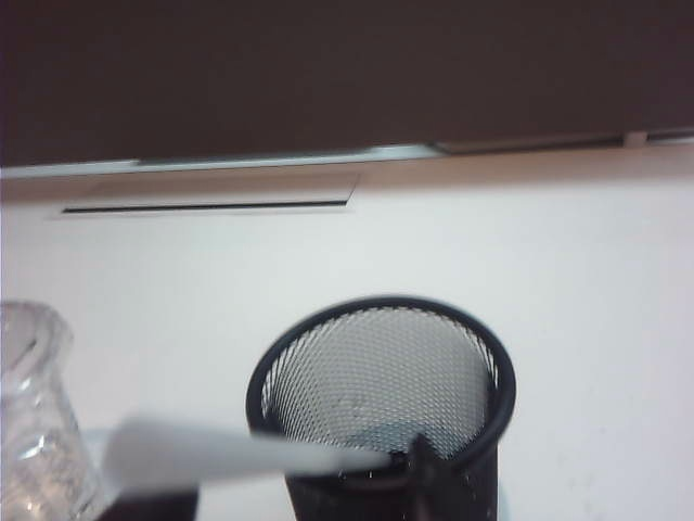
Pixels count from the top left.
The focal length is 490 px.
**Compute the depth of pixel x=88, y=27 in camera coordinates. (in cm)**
61.7

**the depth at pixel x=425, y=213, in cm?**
50.0

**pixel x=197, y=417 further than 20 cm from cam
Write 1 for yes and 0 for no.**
1

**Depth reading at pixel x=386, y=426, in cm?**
23.3

